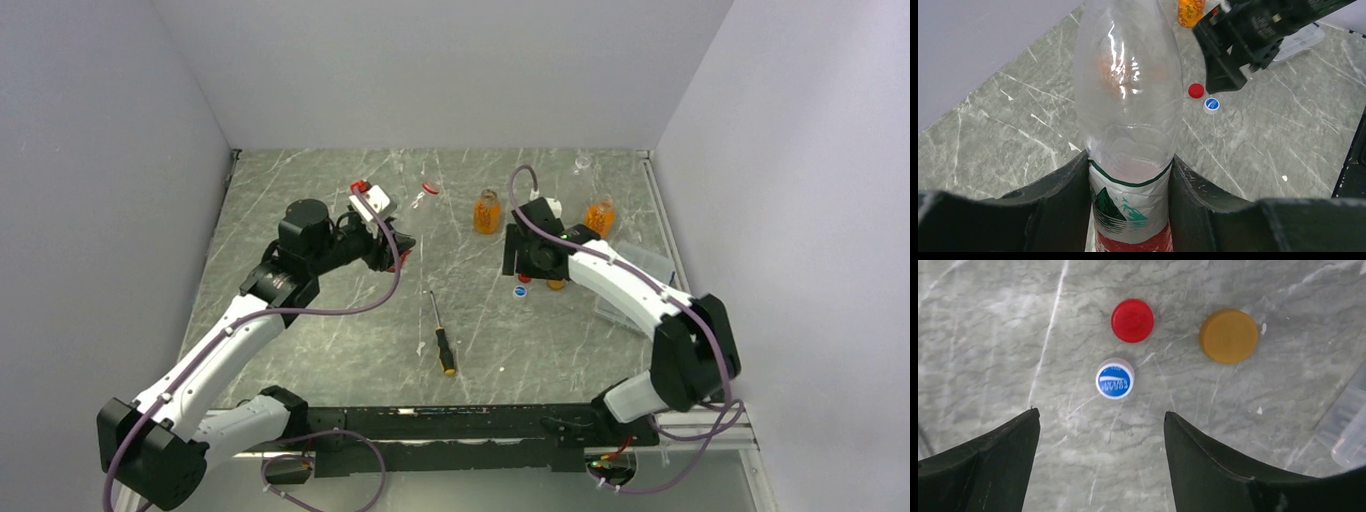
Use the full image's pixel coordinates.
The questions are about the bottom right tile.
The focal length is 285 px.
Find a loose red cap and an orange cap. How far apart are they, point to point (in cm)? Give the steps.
Loose red cap: pixel (1132, 320), depth ~ 20.7 cm
Orange cap: pixel (1228, 336), depth ~ 20.5 cm
Difference in the image plane ~ 7.0 cm
Depth difference = 20.7 - 20.5 = 0.2 cm
Total distance = sqrt(difference in the image plane**2 + depth difference**2) = sqrt(7.0**2 + 0.2**2) = 7.0 cm
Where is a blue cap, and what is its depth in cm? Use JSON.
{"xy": [1115, 379], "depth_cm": 21.8}
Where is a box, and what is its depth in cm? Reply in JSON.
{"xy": [1359, 422], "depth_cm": 19.5}
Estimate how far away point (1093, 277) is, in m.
0.210
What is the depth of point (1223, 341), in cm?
20.7
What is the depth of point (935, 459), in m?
0.083
